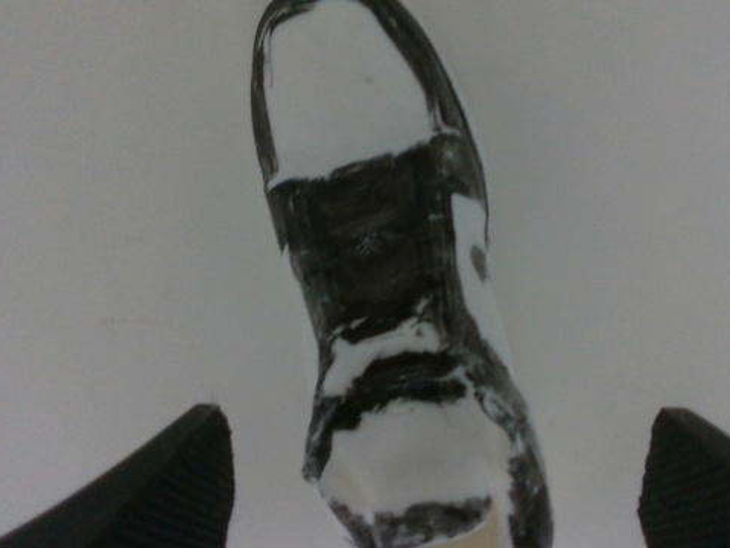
distance from camera to pixel (40, 61)? Report lengths in cm. Digits only. -> 20.9
distance from camera to pixel (405, 279)? Report lengths in cm. Digits only. -> 15.6
The shoe at (391, 289): less than 30 cm from camera? Yes or no? -> yes
